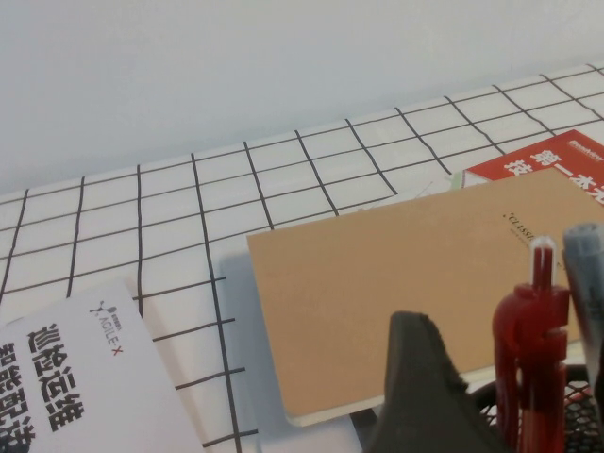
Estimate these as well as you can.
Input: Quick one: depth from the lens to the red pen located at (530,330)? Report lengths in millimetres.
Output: Roughly 128 millimetres from the viewpoint.
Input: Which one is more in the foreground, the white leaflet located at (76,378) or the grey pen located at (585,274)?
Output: The grey pen is the nearer one.
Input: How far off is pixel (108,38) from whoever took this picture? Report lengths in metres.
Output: 0.438 metres.
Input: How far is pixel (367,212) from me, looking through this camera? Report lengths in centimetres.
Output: Roughly 37.3 centimetres from the viewpoint.
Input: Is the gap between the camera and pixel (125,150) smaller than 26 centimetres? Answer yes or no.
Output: No
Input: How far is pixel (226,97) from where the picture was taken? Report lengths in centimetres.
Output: Roughly 49.2 centimetres.
